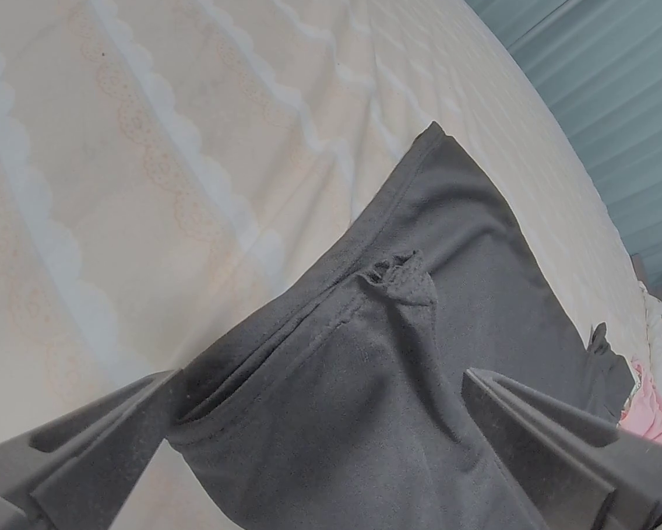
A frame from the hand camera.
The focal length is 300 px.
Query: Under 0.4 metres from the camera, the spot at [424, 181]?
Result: yes
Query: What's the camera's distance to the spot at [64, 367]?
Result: about 0.086 metres
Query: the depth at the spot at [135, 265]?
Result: about 0.110 metres
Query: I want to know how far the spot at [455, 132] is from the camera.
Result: about 0.298 metres
